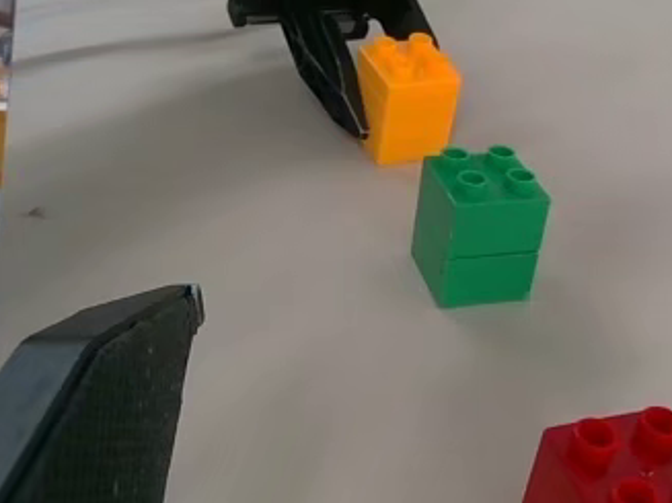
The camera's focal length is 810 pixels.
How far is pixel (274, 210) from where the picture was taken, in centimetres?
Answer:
Approximately 29.7 centimetres.
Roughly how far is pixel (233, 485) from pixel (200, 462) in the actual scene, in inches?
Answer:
Approximately 0.4 inches.
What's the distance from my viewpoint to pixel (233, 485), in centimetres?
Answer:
Approximately 19.3 centimetres.
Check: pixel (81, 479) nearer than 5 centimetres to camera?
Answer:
Nope.
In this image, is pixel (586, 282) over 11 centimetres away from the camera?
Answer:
Yep.
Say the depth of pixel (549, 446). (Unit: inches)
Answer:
Approximately 6.3 inches.
